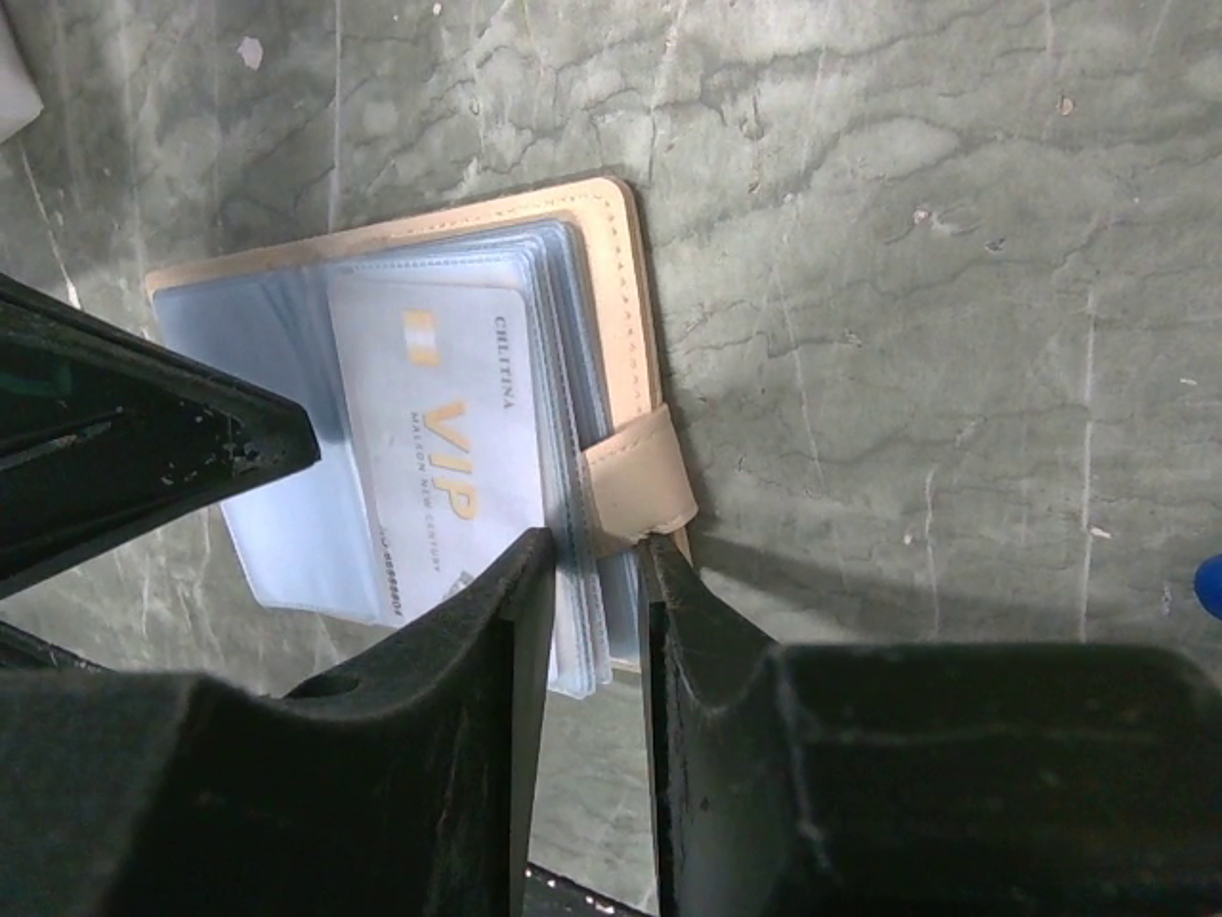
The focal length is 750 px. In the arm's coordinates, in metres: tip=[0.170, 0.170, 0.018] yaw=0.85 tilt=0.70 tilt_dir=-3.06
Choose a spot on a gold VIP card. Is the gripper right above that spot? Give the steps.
Gold VIP card: pixel (434, 358)
Going straight down, the gripper lands at: (609, 537)
Error right in the image ~ -0.040 m
Error up in the image ~ 0.032 m
Image right, in the arm's axes = (cos(yaw), sin(yaw)) = (cos(0.85), sin(0.85)) = (0.660, 0.751)
Image up, in the arm's axes = (-sin(yaw), cos(yaw)) = (-0.751, 0.660)
Move = error right * image right + error up * image up = -0.040 * (0.660, 0.751) + 0.032 * (-0.751, 0.660) = (-0.050, -0.009) m
New position = tip + move = (0.170, 0.170) + (-0.050, -0.009) = (0.120, 0.161) m
Length of the move = sqrt((-0.050)**2 + (-0.009)**2) = 0.051 m
Lined up (within 0.02 m)? 0.051 >= 0.02, so no
